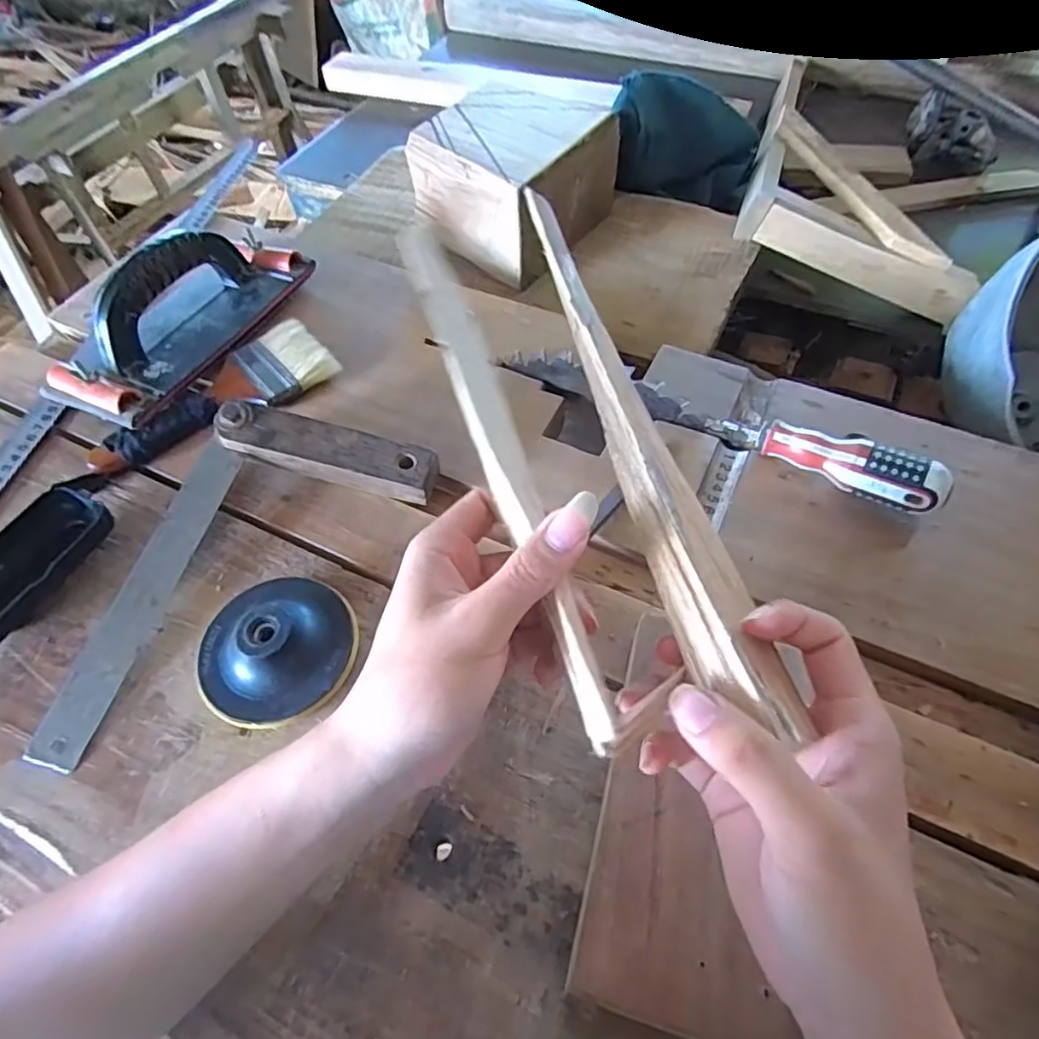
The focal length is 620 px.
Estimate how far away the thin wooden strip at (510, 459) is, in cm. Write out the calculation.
Edges: (413, 224), (612, 747)
Actual size: about 26.2 cm
Size in pixels = sqrt((612 - 413)^2 + (747 - 224)^2) = 560 px
Distance = focal length * actual size / size in pixels = 620 * 26.2 / 560 = 29.0 cm
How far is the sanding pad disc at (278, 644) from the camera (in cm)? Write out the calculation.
Edges: (197, 651), (358, 651)
Actual size: about 9.1 cm
Size in pixels = 358 - 197 = 161 px
Distance = focal length * actual size / size in pixels = 620 * 9.1 / 161 = 35.0 cm
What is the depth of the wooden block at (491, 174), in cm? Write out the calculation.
Edges: (404, 152), (617, 152)
Actual size: about 20.6 cm
Size in pixels = 617 - 404 = 213 px
Distance = focal length * actual size / size in pixels = 620 * 20.6 / 213 = 60.0 cm
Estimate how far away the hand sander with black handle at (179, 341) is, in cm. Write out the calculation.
Edges: (72, 408), (270, 248)
Actual size: about 20.2 cm
Size in pixels = sqrt((270 - 72)^2 + (408 - 248)^2) = 255 px
Distance = focal length * actual size / size in pixels = 620 * 20.2 / 255 = 49.1 cm
